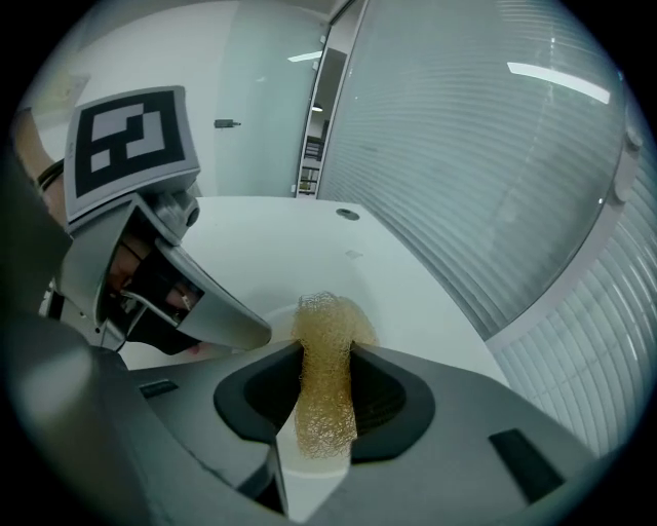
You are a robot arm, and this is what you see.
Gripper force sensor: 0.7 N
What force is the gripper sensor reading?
0.7 N

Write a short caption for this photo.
Wrist camera view above a white table

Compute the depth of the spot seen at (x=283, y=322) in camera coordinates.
15.1 cm

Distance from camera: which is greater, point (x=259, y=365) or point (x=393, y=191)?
point (x=393, y=191)

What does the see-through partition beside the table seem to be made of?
Glass

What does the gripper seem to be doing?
Gripping a tan, spongy item

